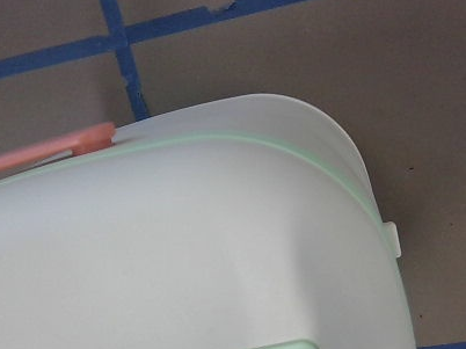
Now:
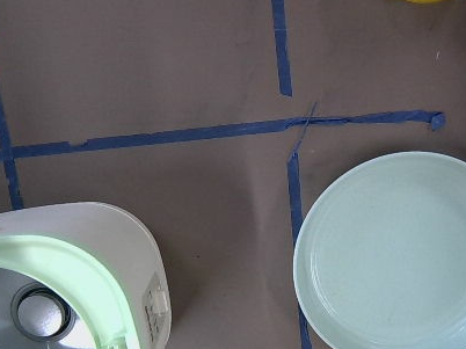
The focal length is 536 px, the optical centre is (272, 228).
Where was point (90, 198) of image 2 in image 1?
[249, 90]
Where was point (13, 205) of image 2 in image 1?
[136, 115]
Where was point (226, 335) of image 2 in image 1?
[454, 283]
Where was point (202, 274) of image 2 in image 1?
[417, 194]
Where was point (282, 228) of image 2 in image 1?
out of view
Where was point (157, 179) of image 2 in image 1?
[345, 50]
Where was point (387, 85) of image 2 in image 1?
out of view
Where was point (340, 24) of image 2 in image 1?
out of view
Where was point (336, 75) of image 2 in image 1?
out of view
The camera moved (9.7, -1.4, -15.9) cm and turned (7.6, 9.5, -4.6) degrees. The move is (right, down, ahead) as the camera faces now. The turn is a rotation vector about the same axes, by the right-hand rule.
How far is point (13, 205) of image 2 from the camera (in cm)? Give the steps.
Same point in image 1: (136, 115)
Lens distortion: small
Without the rotation = (136, 115) rotated by (-7.6, -9.5, 4.6) degrees = (48, 169)
Shift in y = 169 - 205 = -36 px
Pixels from centre = 169 - 228 = -59 px
Depth = (focal length * move down - pixels from centre * move ahead) / shift = (536 * (-1.4) - (-59) * (-15.9)) / (-36) = (-750.4 - 938.1) / (-36) = -1688.5 / (-36) = 46.9 cm
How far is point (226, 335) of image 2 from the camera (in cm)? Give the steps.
Same point in image 1: (454, 283)
Lens distortion: small
Without the rotation = (454, 283) rotated by (-7.6, -9.5, 4.6) degrees = (355, 363)
Shift in x = 355 - 226 = 129 px
Pixels from centre = 355 - 272 = 83 px
Depth = (focal length * move right - pixels from centre * move ahead) / shift = (536 * 9.7 - 83 * (-15.9)) / 129 = (5199.2 - (-1319.7)) / 129 = 6518.9 / 129 = 50.5 cm
